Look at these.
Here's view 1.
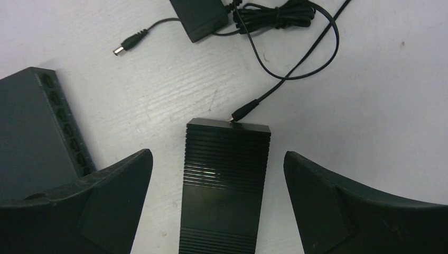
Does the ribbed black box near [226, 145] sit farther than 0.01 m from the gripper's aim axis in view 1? Yep
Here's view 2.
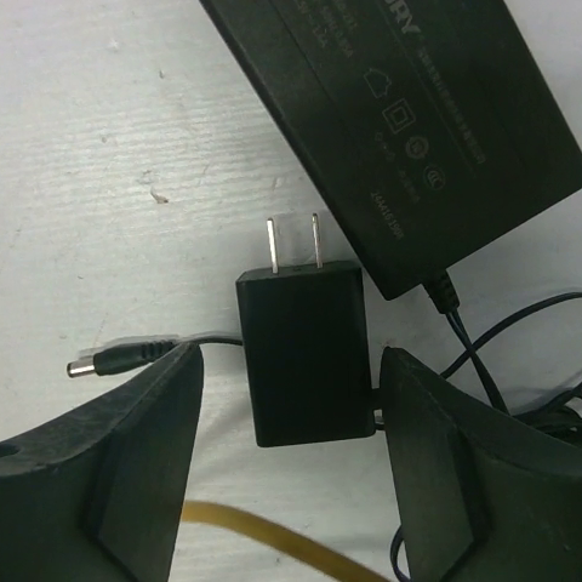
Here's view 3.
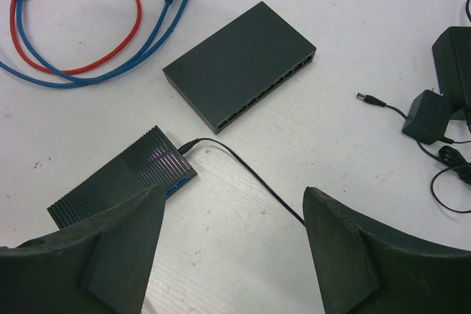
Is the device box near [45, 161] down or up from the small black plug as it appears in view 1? Down
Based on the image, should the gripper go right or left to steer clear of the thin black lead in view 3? Left
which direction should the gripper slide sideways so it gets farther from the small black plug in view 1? Right
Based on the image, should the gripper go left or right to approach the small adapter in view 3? Right
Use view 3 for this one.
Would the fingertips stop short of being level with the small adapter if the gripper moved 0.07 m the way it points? Yep
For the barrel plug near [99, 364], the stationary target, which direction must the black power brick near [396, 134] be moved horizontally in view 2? Left
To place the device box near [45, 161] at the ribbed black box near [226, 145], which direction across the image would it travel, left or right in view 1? Right
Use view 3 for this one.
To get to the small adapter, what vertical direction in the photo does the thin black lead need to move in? Up
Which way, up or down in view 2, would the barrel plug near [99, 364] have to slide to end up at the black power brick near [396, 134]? Up
